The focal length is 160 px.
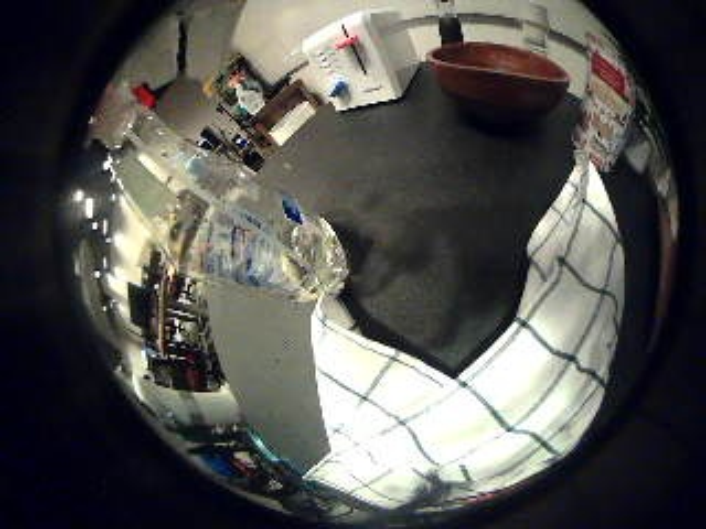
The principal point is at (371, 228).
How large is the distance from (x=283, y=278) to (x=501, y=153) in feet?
0.781

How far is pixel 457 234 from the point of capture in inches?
5.23

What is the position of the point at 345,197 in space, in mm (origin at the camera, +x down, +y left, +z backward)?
(-33, 40, -204)

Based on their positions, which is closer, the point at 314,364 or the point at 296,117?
the point at 314,364

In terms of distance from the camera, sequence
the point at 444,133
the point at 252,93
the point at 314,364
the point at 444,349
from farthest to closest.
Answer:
the point at 252,93 → the point at 444,133 → the point at 314,364 → the point at 444,349

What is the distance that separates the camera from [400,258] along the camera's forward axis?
14.4 cm

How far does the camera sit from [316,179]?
0.246 meters

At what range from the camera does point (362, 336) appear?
122 millimetres

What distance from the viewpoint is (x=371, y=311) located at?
0.428ft

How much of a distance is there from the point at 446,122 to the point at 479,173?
0.342 feet

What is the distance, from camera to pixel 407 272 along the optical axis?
0.448ft

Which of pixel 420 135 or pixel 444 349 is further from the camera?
pixel 420 135

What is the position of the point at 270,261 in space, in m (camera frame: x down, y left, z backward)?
(0.022, 0.061, -0.083)

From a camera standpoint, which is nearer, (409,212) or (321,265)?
(321,265)

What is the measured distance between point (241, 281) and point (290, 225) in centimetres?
4.5

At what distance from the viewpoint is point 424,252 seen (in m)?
0.138

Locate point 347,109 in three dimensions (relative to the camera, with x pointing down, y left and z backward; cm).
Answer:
(-26.0, 6.8, -32.6)

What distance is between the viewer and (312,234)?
0.109 m

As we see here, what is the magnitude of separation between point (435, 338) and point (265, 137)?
1.240m

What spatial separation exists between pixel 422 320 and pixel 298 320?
0.131 meters

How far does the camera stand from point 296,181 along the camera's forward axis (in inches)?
10.56

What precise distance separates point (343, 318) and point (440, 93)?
37.0 centimetres

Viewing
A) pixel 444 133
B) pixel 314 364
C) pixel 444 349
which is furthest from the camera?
pixel 444 133
